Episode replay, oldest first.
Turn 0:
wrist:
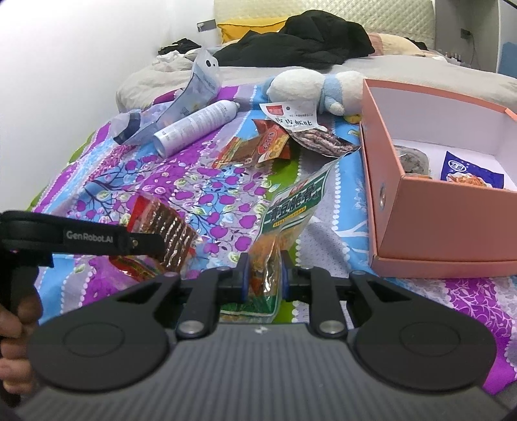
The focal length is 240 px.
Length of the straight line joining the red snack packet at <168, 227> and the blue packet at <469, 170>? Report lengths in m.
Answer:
0.414 meters
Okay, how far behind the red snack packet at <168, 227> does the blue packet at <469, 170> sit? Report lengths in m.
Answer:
0.052 meters
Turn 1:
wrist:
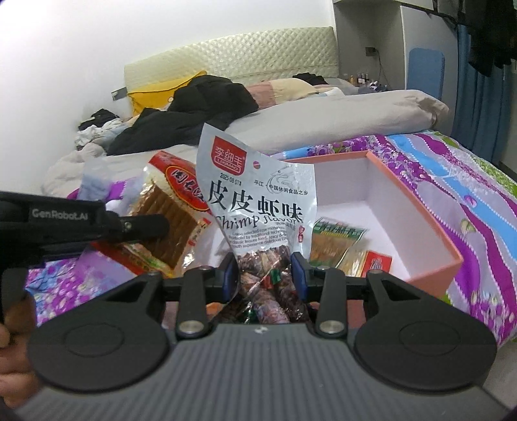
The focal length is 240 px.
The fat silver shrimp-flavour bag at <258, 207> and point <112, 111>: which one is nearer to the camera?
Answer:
the fat silver shrimp-flavour bag at <258, 207>
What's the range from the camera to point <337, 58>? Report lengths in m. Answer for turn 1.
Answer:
1.722 meters
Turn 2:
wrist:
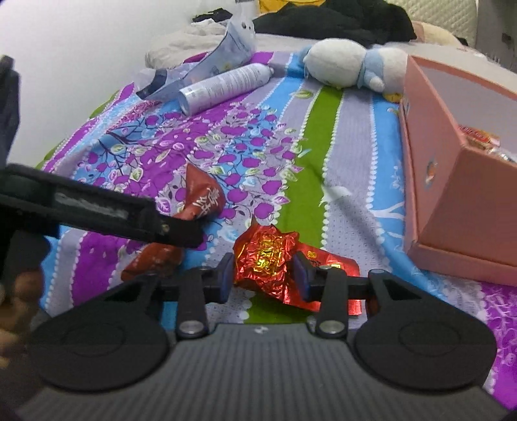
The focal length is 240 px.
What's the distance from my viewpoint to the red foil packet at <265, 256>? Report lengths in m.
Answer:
0.140 meters
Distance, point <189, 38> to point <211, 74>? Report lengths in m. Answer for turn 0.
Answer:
1.756 meters
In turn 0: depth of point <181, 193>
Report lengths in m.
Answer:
0.352 meters
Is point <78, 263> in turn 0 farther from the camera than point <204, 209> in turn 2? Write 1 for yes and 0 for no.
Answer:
1
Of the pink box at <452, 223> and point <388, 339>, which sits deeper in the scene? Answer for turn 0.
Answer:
the pink box at <452, 223>
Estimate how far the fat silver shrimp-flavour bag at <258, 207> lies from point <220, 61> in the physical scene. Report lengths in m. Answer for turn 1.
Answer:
1.909 meters
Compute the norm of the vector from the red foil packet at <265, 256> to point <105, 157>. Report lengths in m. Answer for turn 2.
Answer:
0.339 meters
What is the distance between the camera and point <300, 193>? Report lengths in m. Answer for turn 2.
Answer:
0.246 meters
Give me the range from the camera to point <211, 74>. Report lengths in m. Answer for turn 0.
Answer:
0.522 meters
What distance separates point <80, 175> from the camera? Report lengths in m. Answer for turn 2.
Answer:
0.300 meters
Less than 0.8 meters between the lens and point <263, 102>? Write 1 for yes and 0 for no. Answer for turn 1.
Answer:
0
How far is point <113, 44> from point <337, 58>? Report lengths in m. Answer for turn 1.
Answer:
1.975 meters
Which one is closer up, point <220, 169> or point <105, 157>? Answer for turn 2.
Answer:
point <220, 169>
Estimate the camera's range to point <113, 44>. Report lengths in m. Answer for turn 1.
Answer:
1.471 meters
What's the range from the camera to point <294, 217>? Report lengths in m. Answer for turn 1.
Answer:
0.157 meters
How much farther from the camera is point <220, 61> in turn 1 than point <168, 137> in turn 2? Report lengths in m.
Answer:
1.318 meters
